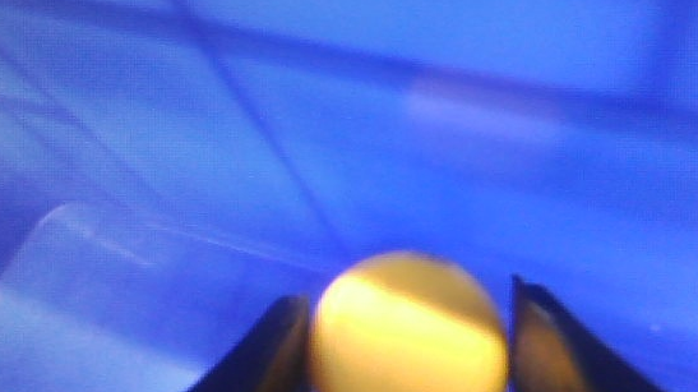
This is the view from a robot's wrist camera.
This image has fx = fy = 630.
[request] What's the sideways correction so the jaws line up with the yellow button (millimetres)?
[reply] left 1 mm
